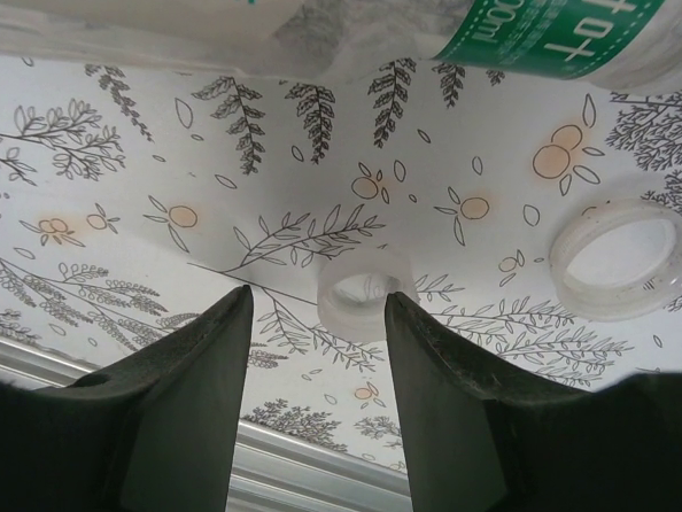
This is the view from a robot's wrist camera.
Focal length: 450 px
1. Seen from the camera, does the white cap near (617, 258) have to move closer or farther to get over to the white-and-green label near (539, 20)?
Closer
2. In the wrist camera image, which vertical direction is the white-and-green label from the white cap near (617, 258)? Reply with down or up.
Up
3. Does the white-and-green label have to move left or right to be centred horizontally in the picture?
Left
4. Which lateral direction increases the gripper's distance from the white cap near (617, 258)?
Left
